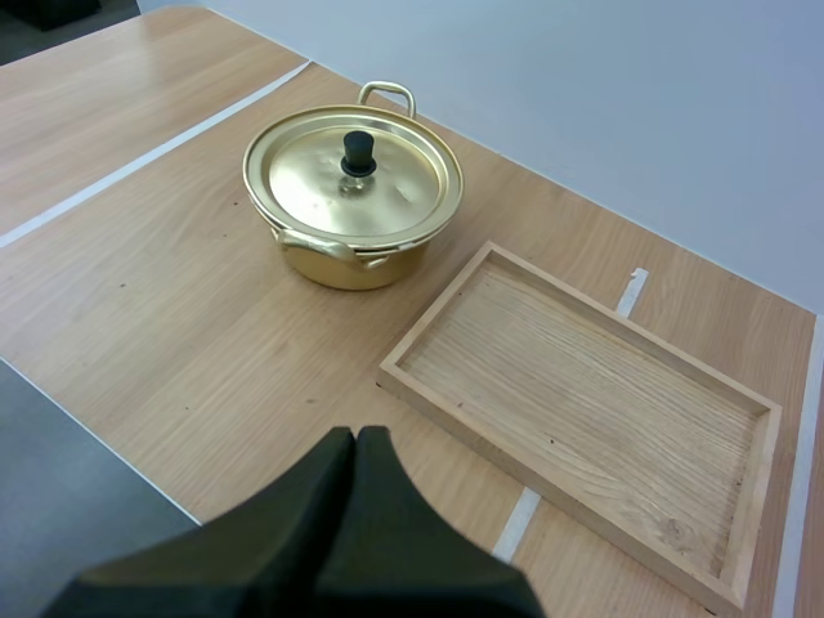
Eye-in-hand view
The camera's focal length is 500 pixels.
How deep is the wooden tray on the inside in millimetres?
Around 16 mm
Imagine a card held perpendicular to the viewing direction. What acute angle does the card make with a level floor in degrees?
Around 37 deg
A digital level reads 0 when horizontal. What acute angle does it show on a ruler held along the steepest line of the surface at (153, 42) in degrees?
Around 0 deg
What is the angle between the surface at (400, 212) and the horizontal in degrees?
Around 6 deg
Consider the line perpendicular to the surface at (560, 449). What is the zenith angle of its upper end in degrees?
Around 0 deg
